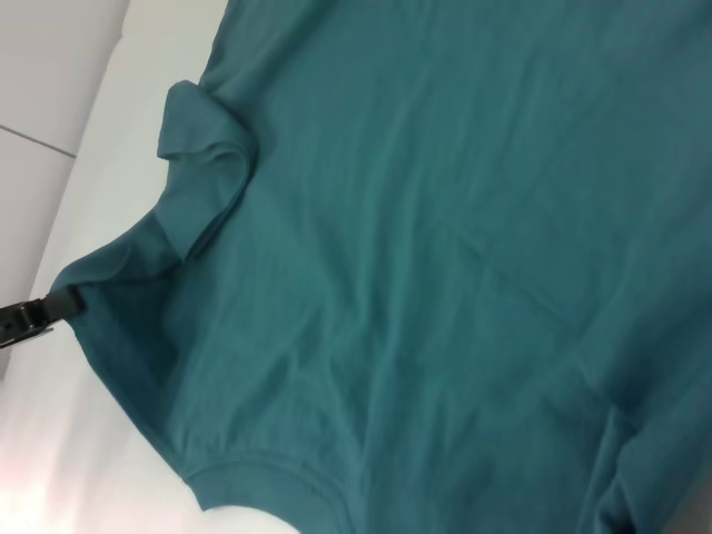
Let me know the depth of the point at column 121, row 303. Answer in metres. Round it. Estimated at 0.47 metres.
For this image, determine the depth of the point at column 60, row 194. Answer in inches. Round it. About 34 inches from the camera.
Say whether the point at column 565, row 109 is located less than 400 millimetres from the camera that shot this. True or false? true
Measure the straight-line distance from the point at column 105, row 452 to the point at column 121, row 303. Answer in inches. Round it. About 5 inches, straight-line.
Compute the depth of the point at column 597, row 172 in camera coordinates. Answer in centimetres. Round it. Depth: 25 centimetres.
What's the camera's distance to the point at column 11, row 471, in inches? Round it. It's about 26 inches away.
